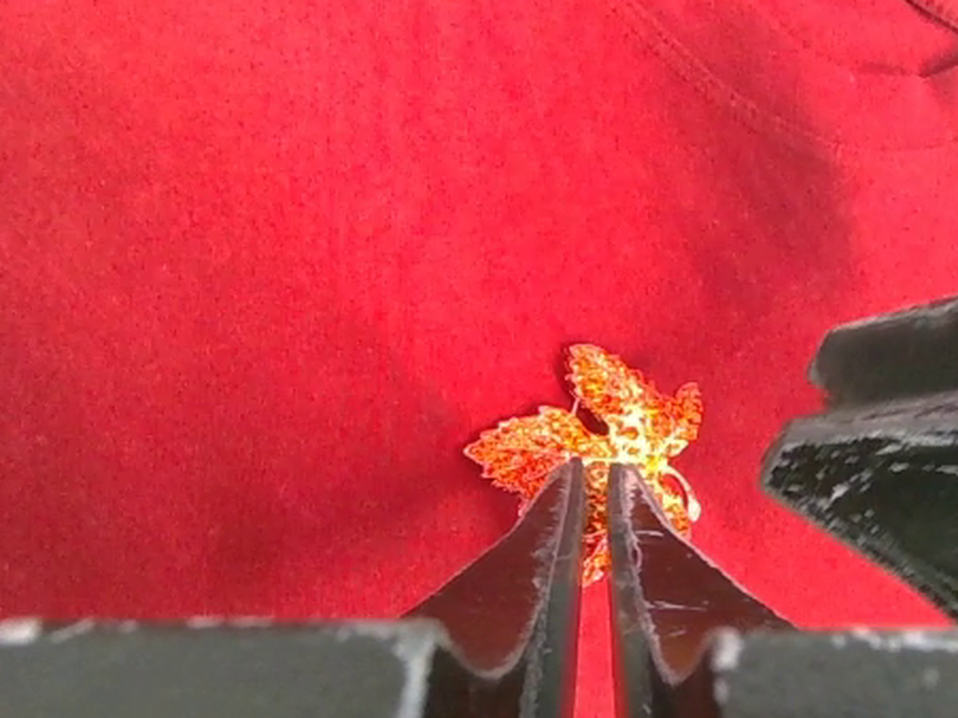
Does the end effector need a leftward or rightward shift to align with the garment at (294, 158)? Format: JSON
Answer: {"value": "left"}
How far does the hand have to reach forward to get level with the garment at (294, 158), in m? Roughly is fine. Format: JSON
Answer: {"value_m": 0.04}
